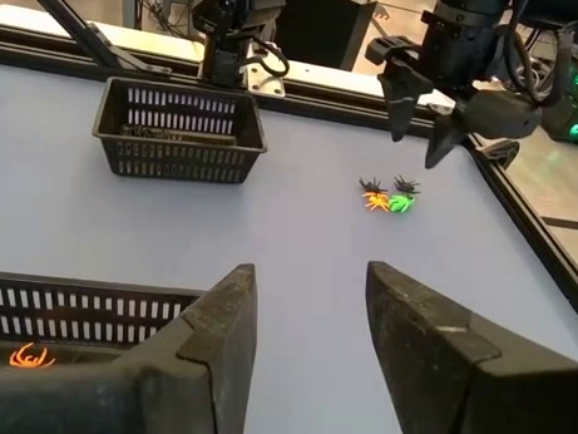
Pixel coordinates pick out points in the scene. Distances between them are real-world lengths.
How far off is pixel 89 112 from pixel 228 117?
0.517 feet

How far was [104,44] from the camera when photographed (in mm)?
473

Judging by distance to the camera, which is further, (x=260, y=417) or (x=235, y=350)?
(x=260, y=417)

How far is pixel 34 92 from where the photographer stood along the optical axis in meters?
0.450

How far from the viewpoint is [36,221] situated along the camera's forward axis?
1.057 ft

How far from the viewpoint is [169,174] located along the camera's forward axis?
390 mm

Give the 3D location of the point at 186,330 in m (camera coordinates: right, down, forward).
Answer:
(-0.017, 0.019, 0.067)

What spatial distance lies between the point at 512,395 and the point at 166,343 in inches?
1.93

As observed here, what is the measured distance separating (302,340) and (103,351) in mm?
139

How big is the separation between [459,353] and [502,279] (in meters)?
0.400

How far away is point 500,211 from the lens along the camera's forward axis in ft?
1.677

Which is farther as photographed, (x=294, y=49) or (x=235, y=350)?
(x=294, y=49)

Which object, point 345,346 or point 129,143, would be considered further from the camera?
point 129,143

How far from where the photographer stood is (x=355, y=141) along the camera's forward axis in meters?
0.549

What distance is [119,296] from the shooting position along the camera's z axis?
0.238 meters

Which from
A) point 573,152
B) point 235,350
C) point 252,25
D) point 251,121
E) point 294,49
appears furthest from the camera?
point 573,152

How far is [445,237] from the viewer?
44.3cm

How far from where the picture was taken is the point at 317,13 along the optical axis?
234.8 centimetres

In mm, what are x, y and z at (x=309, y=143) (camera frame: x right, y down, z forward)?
(24, -92, 515)

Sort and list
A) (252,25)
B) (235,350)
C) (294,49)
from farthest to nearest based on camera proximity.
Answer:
1. (294,49)
2. (252,25)
3. (235,350)

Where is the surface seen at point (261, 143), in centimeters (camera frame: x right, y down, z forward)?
(-2.7, -7.0, 38.9)

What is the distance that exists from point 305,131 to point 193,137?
15.3cm

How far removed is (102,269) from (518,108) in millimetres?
363
